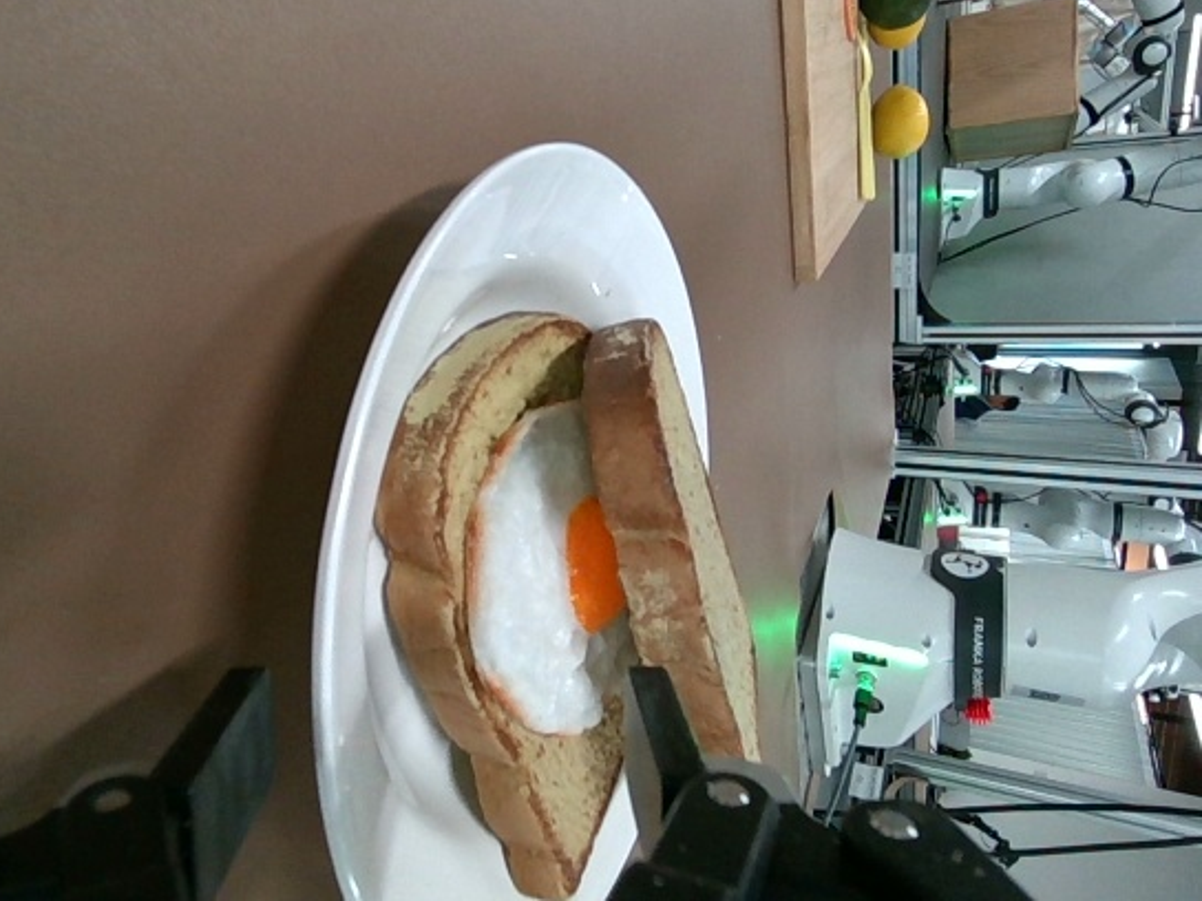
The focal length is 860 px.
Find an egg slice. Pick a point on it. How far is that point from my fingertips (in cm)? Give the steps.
Where the fingertips would meet: pixel (448, 704), depth: about 16.4 cm
Egg slice: pixel (546, 603), depth: about 21.7 cm
Ahead = object depth - fingertip depth = 21.7 - 16.4 = 5.3 cm
Right of the fingertips: about 2.2 cm
Down from the fingertips: about -0.6 cm
Straight-line distance = sqrt(ahead^2 + right^2 + down^2) = sqrt(5.3^2 + 2.2^2 + (-0.6)^2) = 5.8 cm
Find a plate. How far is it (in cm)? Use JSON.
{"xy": [555, 232], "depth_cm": 24.4}
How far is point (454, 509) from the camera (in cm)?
20.2
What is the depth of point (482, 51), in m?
0.251
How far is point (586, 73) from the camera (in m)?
0.315
